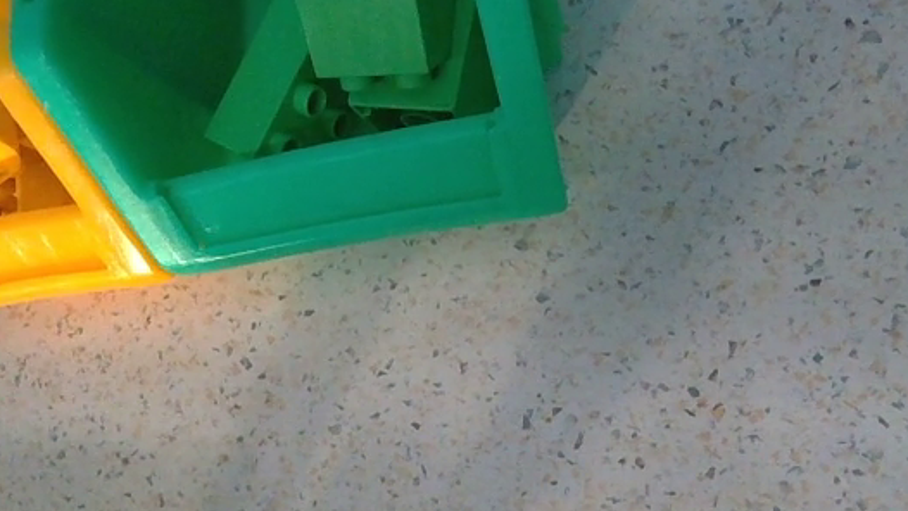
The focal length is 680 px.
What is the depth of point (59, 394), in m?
0.246
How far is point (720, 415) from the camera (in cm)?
18.4
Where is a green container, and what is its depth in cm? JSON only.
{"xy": [147, 30], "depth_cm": 18.5}
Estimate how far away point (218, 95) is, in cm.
21.0
